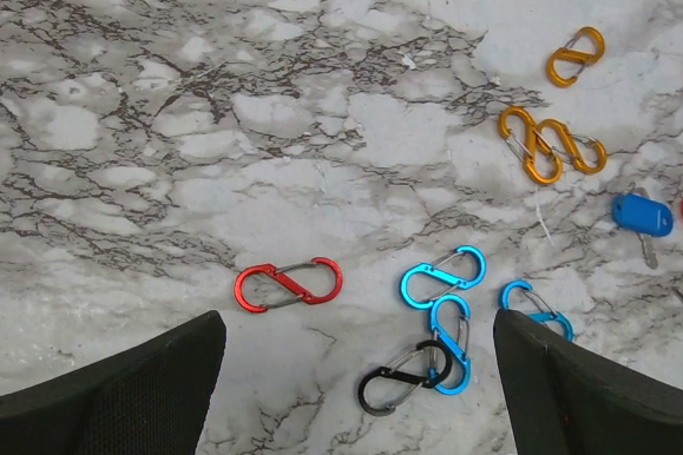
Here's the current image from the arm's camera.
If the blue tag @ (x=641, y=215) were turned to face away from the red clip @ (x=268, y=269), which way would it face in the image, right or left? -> right
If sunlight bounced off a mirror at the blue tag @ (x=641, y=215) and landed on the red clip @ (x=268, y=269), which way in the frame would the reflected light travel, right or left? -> left
